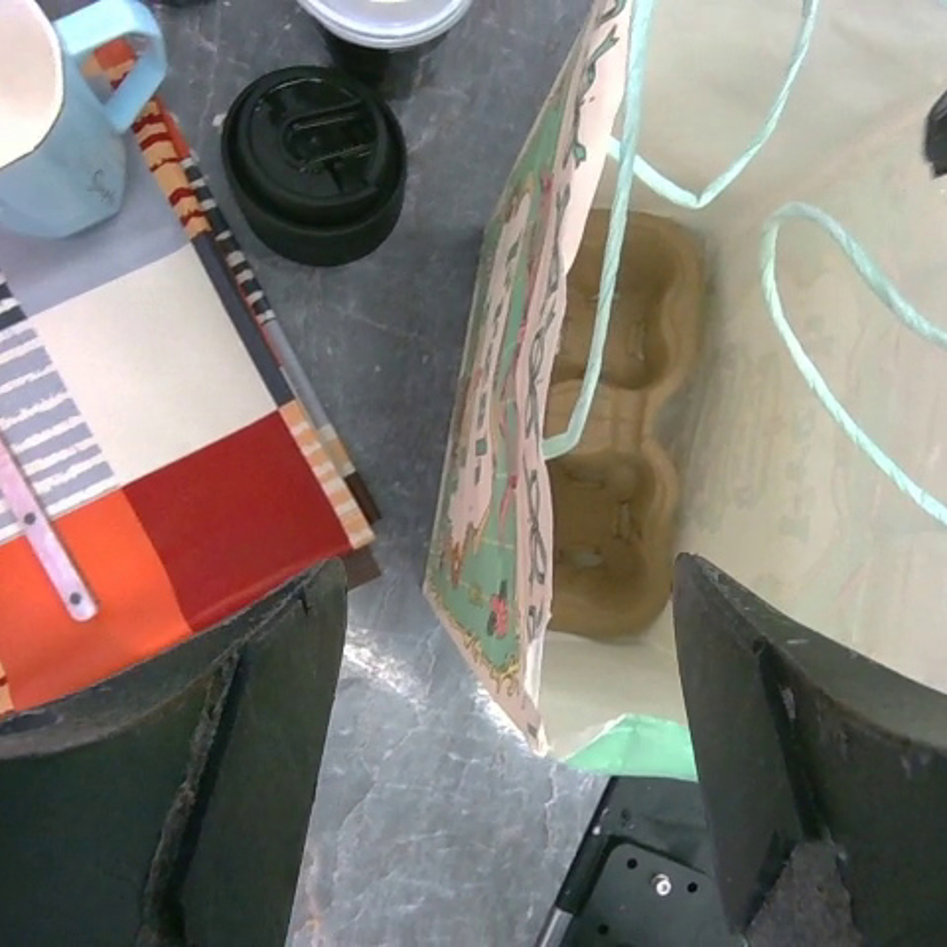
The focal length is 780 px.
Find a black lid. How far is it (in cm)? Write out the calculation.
Position in the image: (314, 139)
Edges: (314, 68), (314, 263)
Size in pixels = 263 − 68 = 195 px
Real size ≈ 9.2 cm
Depth = focal length × real size ÷ size in pixels = 780 × 9.2 ÷ 195 = 36.8 cm
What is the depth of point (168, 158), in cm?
39.6
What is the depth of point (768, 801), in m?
0.09
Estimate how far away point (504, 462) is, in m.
0.22
